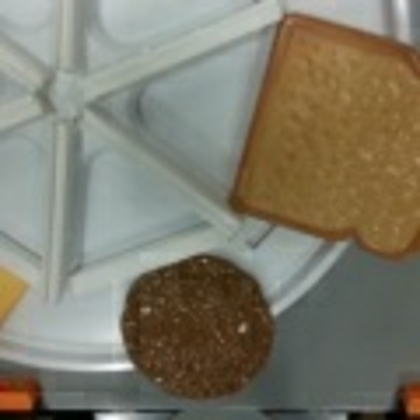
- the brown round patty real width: 0.07 meters.
